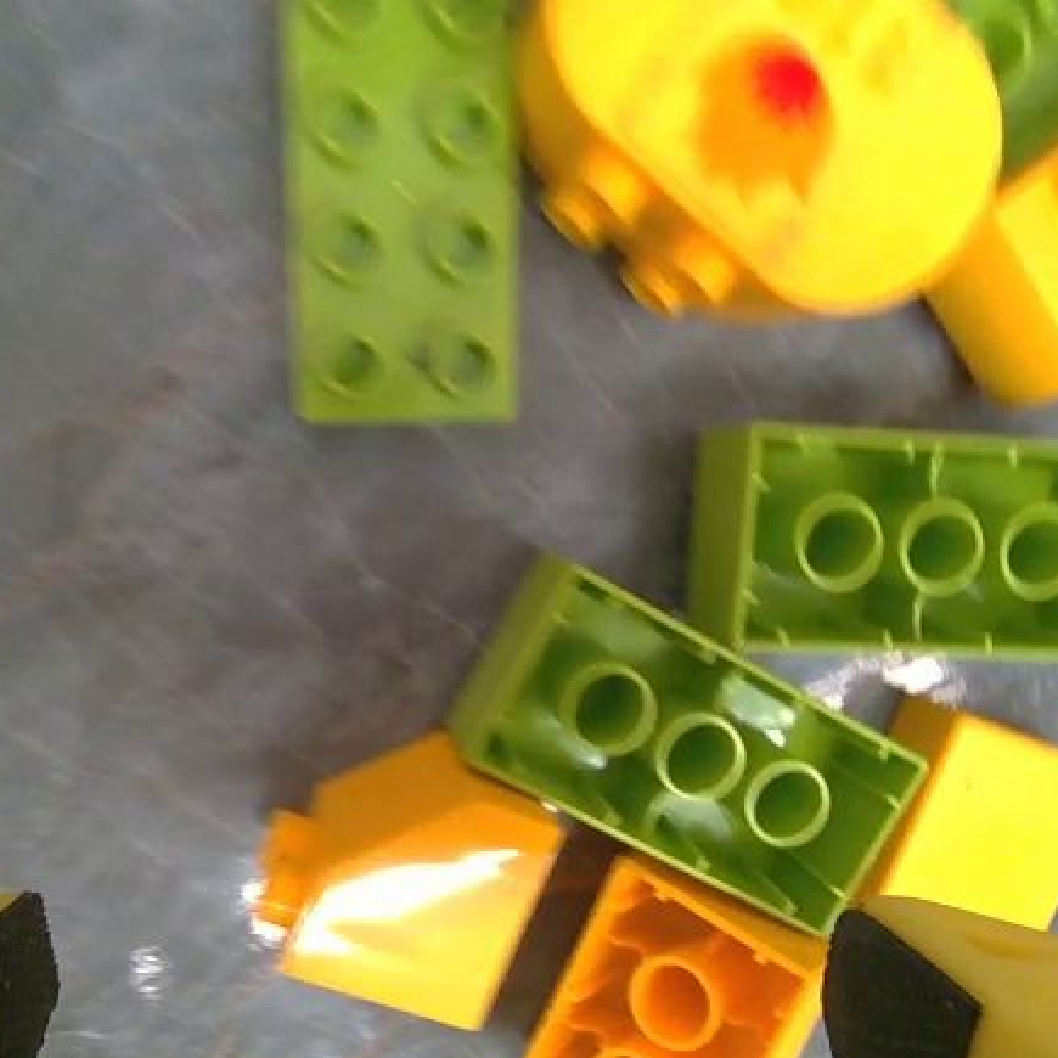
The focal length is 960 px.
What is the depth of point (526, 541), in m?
0.153
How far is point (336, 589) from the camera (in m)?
0.151
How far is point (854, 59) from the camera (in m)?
0.115
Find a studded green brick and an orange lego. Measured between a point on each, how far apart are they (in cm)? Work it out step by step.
Studded green brick: pixel (400, 108), depth ~ 13.1 cm
Orange lego: pixel (674, 1027), depth ~ 14.1 cm
Gap across the image ~ 13.7 cm
Depth gap = 14.1 - 13.1 = 1.0 cm
Distance = sqrt(gap across the image**2 + depth gap**2) = sqrt(13.7**2 + 1.0**2) = 13.7 cm
